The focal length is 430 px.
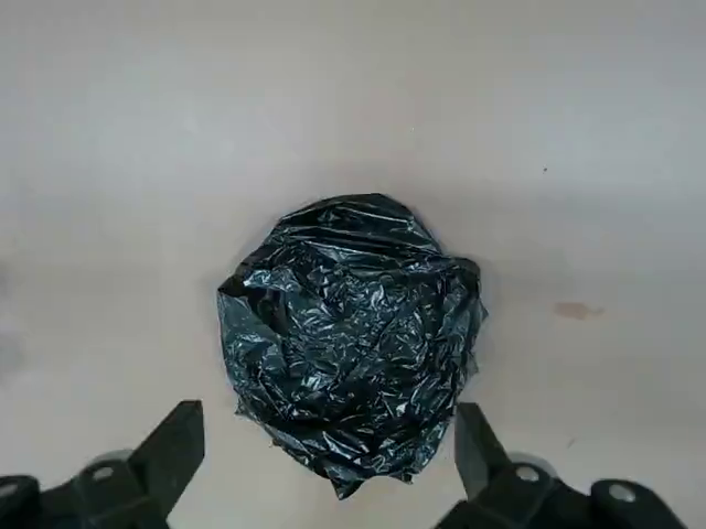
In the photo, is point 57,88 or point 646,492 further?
point 57,88

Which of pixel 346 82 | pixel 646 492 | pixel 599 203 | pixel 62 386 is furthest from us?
pixel 62 386

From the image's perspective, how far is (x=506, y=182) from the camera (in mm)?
536

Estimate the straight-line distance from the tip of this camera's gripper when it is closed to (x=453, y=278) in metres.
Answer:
0.404

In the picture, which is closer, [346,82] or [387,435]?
[346,82]

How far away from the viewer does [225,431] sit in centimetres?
61.6

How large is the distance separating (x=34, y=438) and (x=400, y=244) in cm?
59.8

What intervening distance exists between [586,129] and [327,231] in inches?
13.46

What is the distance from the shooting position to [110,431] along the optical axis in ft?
2.018

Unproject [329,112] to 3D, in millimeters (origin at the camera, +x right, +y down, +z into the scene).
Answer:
(-31, -190, 514)

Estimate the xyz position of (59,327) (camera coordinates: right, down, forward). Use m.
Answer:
(-0.403, 0.078, 0.578)

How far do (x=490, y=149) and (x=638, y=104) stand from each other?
7.28 inches

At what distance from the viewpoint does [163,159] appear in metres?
0.526

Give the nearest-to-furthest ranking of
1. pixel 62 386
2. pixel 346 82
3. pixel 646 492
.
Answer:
1. pixel 646 492
2. pixel 346 82
3. pixel 62 386

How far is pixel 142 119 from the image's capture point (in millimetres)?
515

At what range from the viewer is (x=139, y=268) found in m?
0.559

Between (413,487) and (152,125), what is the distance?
2.023ft

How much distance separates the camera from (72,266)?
0.558 meters

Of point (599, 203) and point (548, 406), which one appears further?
point (548, 406)

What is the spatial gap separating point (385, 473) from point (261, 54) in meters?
0.539

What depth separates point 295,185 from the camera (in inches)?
21.00

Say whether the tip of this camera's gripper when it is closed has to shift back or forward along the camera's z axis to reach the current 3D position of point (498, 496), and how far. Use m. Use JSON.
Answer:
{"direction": "back", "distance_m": 0.067}

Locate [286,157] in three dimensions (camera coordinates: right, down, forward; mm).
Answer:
(-84, -140, 525)

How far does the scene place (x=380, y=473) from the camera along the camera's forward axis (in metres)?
0.552

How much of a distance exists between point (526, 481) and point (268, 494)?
2.108 ft

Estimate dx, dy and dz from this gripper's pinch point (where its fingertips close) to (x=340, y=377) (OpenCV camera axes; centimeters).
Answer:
(-1.2, 9.6, 43.0)

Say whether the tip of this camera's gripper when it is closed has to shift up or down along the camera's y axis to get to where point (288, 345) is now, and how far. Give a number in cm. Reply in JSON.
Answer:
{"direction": "down", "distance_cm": 5.0}
